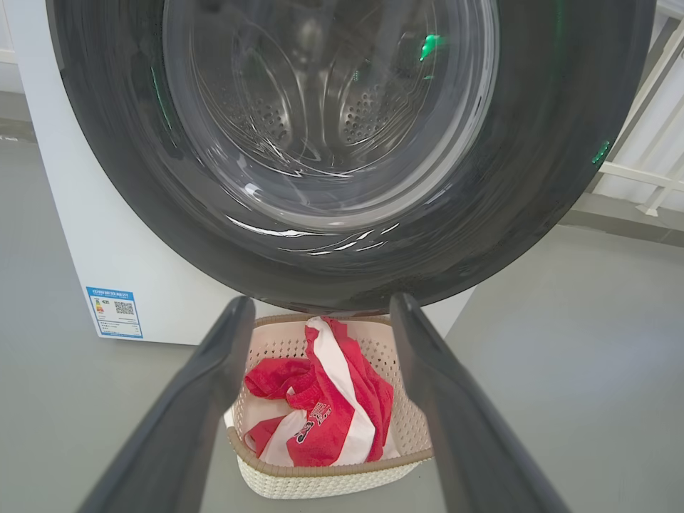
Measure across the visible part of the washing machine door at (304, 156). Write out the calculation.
Physical size ≈ 48.4 cm
Opposite edges: (95, 156), (605, 156)
Apparent size = 605 - 95 = 510 px
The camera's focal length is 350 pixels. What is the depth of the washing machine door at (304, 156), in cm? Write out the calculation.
Distance from the camera = focal length · physical size / apparent size = 350 · 48.4 / 510 = 33.2 cm
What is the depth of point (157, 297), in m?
0.536
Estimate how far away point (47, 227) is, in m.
0.818
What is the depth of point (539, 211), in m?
0.324
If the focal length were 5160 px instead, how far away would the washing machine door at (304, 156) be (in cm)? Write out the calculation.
Distance from the camera = focal length · physical size / apparent size = 5160 · 48.4 / 510 = 489.7 cm
